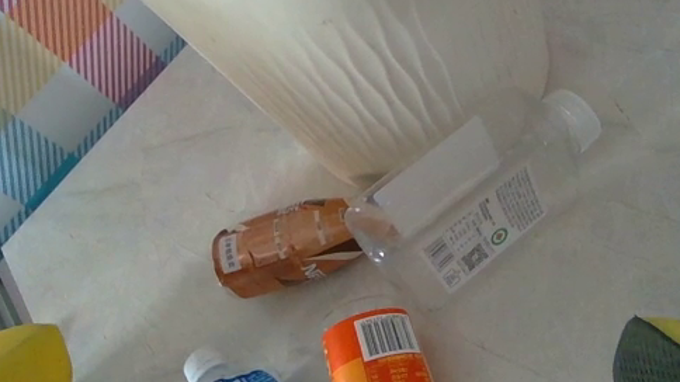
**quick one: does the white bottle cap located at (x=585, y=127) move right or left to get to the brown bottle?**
Left

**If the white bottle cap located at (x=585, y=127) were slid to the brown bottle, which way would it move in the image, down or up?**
Down

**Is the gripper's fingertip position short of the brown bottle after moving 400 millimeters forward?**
No

